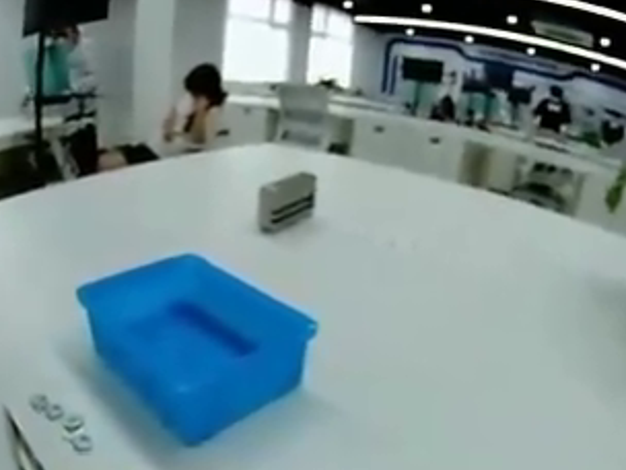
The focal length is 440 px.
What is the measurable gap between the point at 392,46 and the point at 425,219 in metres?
5.854

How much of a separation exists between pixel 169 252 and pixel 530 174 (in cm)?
439.8

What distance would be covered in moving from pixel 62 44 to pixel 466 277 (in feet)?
6.230

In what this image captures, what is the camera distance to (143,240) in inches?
21.96

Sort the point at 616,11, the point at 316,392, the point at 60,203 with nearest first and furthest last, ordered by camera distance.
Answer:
the point at 316,392
the point at 60,203
the point at 616,11

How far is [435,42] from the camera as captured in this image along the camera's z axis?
5466 mm

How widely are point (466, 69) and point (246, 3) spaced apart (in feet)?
9.924

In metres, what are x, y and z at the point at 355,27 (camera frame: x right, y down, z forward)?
(0.627, -3.136, 6.020)

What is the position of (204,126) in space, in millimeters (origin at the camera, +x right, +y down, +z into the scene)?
(-603, -620, 2359)

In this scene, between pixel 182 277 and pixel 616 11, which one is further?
pixel 616 11

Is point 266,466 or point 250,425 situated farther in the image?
point 250,425

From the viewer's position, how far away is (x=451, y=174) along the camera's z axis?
8.666ft

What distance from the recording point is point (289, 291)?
455 mm

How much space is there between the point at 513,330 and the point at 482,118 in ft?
18.045

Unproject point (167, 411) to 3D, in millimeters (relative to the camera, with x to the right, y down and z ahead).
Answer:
(-91, 108, 245)

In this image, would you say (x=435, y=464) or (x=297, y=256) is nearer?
(x=435, y=464)

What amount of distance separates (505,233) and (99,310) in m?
0.678

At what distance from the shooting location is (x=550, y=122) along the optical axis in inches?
187.84

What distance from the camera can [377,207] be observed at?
0.797m

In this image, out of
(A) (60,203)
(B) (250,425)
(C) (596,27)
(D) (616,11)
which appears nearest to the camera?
(B) (250,425)

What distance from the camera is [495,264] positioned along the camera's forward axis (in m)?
0.590

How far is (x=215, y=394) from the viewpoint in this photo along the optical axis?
24.1 centimetres

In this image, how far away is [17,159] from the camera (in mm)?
2367
